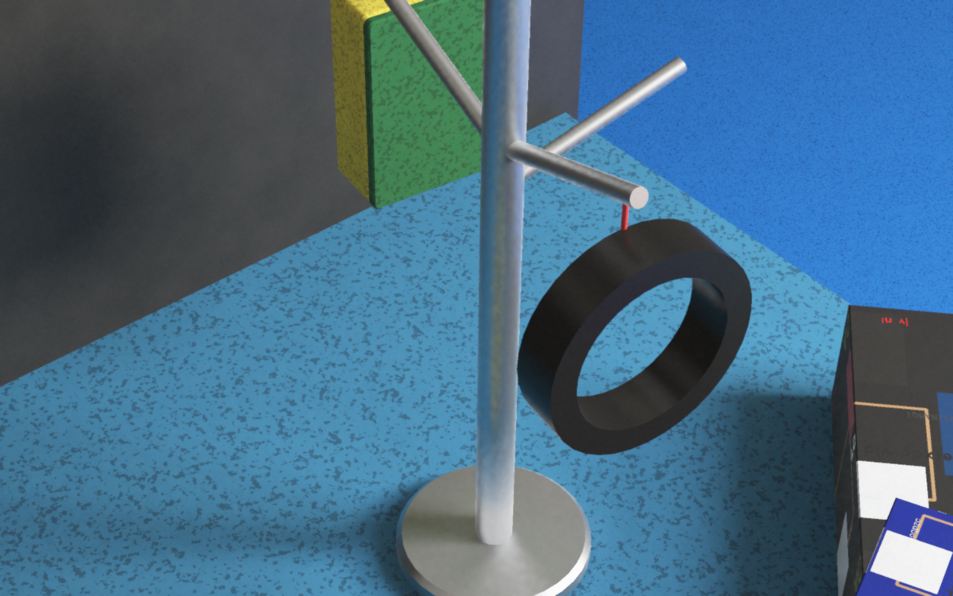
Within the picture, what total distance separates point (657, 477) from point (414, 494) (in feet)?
0.44

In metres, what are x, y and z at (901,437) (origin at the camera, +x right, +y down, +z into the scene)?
(0.215, 0.071, 0.928)

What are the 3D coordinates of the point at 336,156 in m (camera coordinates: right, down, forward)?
(-0.087, -0.088, 1.135)

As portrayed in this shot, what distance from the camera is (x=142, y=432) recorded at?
40.33 inches

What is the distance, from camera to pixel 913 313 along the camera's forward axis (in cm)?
100.0

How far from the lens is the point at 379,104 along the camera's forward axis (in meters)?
0.89

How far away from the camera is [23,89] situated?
3.126ft

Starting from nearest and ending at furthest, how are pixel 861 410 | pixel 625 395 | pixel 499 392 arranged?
pixel 625 395 < pixel 499 392 < pixel 861 410

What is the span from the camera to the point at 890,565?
0.76 metres

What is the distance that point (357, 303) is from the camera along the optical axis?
3.641 feet

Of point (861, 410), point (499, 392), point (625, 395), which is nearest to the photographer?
point (625, 395)

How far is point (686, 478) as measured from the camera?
100.2cm

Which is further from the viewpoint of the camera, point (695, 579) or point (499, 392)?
point (695, 579)

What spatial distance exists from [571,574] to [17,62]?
38.6 cm

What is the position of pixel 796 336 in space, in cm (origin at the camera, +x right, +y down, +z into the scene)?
(19.0, 2.3, 109.2)

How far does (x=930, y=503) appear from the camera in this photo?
2.930ft

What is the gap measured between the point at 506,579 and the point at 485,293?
17.1cm

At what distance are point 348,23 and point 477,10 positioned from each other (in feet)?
0.21

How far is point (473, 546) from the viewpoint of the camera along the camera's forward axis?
0.94 meters

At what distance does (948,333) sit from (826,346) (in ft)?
0.35

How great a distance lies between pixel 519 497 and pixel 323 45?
0.30 metres
